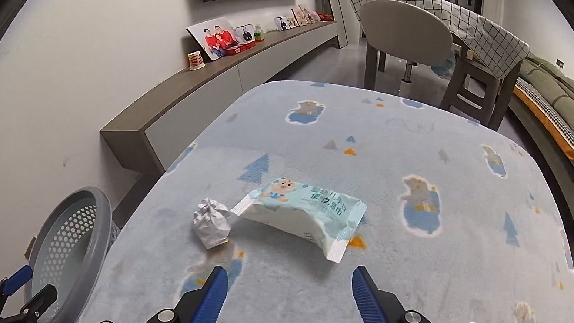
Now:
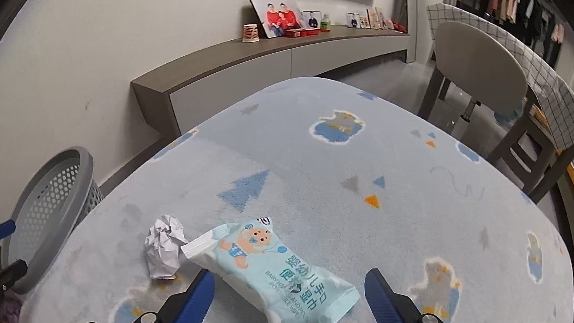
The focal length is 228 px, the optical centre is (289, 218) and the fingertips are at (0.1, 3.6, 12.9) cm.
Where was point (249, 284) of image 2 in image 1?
[294, 208]
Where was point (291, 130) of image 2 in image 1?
[271, 124]
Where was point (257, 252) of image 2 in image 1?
[290, 191]
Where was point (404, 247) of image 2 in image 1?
[385, 173]
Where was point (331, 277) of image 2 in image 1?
[344, 194]
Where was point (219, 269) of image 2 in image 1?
[267, 210]
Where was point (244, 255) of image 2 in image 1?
[282, 195]
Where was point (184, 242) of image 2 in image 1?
[228, 210]
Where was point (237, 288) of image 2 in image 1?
[282, 224]
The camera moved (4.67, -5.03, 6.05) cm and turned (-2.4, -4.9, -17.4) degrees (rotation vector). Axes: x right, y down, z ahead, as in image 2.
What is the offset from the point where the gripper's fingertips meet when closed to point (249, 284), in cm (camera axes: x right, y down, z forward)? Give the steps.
Same point in image 1: (294, 208)
Lens distortion: small
Corrected for the turn = (294, 208) rotated by (2.4, 4.9, 17.4) degrees = (318, 203)
Parallax in y = 203 - 284 = -81 px
Pixels from centre = 203 - 218 = -15 px
Depth = (focal length × move down - pixels from centre × move ahead) / parallax = (228 × (-5.03) - (-15) × 6.05) / (-81) = (-1146.84 - (-90.75)) / (-81) = -1056.09 / (-81) = 13.0 cm
Right of the camera = (x - centre x) × depth / focal length = (249 - 289) × 13.0 / 228 = -2.3 cm
Down from the camera = (y - centre y) × depth / focal length = (284 - 218) × 13.0 / 228 = 3.8 cm
Offset = (right, down, depth) - fingertips = (-2.3, 3.8, 13.0) - (0.1, 3.6, 12.9) = (-2.4, 0.2, 0.1) cm
Would the fingertips close on that exact spot? maybe
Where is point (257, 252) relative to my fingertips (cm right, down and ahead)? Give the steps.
Same point in image 1: (290, 191)
Lens distortion: small
Corrected for the turn = (290, 191) rotated by (2.4, 4.9, 17.4) degrees = (319, 186)
Parallax in y = 186 - 252 = -66 px
Pixels from centre = 186 - 218 = -32 px
Depth = (focal length × move down - pixels from centre × move ahead) / parallax = (228 × (-5.03) - (-32) × 6.05) / (-66) = (-1146.84 - (-193.6)) / (-66) = -953.24 / (-66) = 14.4 cm
Right of the camera = (x - centre x) × depth / focal length = (257 - 289) × 14.4 / 228 = -2.0 cm
Down from the camera = (y - centre y) × depth / focal length = (252 - 218) × 14.4 / 228 = 2.1 cm
Offset = (right, down, depth) - fingertips = (-2.0, 2.1, 14.4) - (0.1, 3.6, 12.9) = (-2.1, -1.5, 1.5) cm
Would the fingertips close on that exact spot? no
